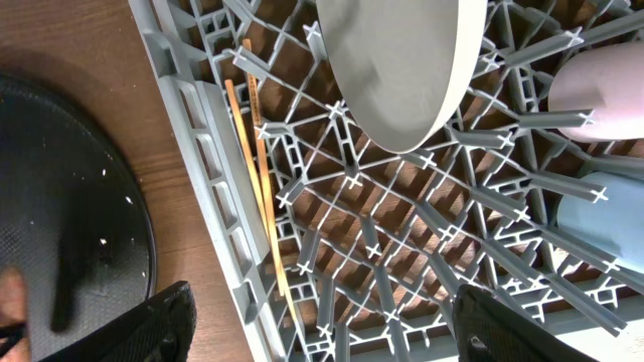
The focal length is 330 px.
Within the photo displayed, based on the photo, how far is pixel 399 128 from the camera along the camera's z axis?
21.8 cm

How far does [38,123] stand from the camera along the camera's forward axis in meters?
0.338

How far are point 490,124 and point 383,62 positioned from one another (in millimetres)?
131

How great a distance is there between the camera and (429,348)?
33.2 cm

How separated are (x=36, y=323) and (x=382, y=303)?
0.406 m

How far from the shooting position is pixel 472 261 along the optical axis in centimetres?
31.7

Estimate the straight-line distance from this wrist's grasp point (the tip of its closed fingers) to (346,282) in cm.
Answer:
26.0

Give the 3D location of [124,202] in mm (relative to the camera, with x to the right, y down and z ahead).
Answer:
(-207, 24, 345)

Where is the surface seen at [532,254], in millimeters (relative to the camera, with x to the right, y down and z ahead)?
(202, 71, 307)

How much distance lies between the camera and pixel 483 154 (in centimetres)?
30.7

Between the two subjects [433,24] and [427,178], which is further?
[427,178]

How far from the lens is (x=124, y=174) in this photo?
13.27 inches

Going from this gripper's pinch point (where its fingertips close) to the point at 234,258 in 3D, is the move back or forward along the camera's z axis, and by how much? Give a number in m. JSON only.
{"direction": "forward", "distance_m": 0.154}

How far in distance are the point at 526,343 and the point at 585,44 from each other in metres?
0.307

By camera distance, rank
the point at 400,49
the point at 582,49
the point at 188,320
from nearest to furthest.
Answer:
the point at 188,320
the point at 400,49
the point at 582,49

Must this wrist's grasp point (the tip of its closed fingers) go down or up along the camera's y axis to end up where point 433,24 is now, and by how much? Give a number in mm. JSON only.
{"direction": "up", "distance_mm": 113}

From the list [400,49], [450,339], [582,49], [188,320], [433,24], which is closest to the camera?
[188,320]

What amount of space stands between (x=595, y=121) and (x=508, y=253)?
120mm

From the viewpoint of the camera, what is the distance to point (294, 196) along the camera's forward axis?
0.287 meters

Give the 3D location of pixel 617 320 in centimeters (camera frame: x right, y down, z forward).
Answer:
(22.7, 10.7, 24.7)

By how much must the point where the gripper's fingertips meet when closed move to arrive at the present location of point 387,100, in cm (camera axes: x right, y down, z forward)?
(5.1, -9.4, 14.6)

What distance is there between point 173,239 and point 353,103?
240mm

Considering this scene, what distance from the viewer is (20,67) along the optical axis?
0.335 m

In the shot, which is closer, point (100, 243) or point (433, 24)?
point (433, 24)

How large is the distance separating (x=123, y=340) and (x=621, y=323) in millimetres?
330

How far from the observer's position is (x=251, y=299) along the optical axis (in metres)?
0.267
